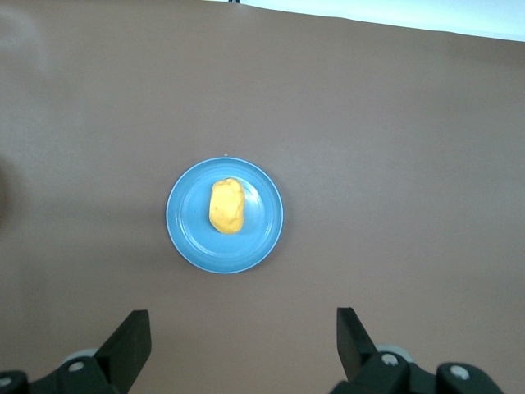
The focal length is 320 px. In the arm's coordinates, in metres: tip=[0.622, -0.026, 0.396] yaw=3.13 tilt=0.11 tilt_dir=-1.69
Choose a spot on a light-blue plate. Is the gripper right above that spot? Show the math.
Light-blue plate: at (216, 252)
Where the gripper would land: (253, 230)
Gap right in the picture: about -0.066 m
Gap up in the picture: about -0.037 m
Picture right, in the arm's axes = (cos(yaw), sin(yaw)) = (cos(3.13), sin(3.13)) = (-1.000, 0.012)
Picture up, in the arm's axes = (-sin(yaw), cos(yaw)) = (-0.012, -1.000)
Move = gap right * picture right + gap up * picture up = -0.066 * (-1.000, 0.012) + (-0.037) * (-0.012, -1.000) = (0.066, 0.036) m
Goal = tip + move = (0.622, -0.026) + (0.066, 0.036) = (0.688, 0.010) m
Length of the move = sqrt(0.066^2 + 0.036^2) = 0.075 m
Lined up (within 0.02 m)? 0.075 >= 0.02, so no
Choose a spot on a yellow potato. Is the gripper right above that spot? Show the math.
Yellow potato: at (226, 201)
Where the gripper would land: (253, 230)
Gap right in the picture: about -0.041 m
Gap up in the picture: about 0.053 m
Picture right, in the arm's axes = (cos(yaw), sin(yaw)) = (cos(3.13), sin(3.13)) = (-1.000, 0.012)
Picture up, in the arm's axes = (-sin(yaw), cos(yaw)) = (-0.012, -1.000)
Move = gap right * picture right + gap up * picture up = -0.041 * (-1.000, 0.012) + 0.053 * (-0.012, -1.000) = (0.040, -0.053) m
Goal = tip + move = (0.622, -0.026) + (0.040, -0.053) = (0.662, -0.079) m
Length of the move = sqrt(0.040^2 + (-0.053)^2) = 0.066 m
Lined up (within 0.02 m)? 0.066 >= 0.02, so no
